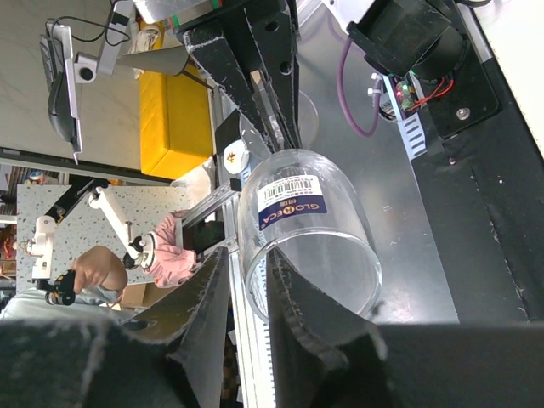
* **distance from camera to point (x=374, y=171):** 21.1 in.
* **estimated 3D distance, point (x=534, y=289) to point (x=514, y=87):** 8.4 in.
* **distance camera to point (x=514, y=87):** 16.0 in.
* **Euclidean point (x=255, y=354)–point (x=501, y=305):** 17.7 in.
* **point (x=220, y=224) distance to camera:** 34.2 in.
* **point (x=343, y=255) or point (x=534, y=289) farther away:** Point (x=534, y=289).
